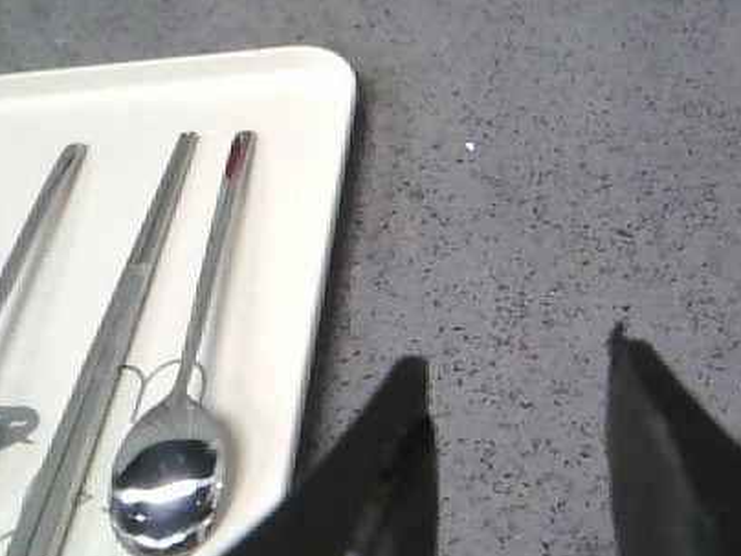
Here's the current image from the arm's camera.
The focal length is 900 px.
Operator: Do I correct left or right to get aligned with the tray at [299, 226]?
Robot: Should be left.
Operator: Advance the TCP 10 cm along its approach direction: would it remain short of the tray at [299, 226]? Reply YES or NO.
Robot: YES
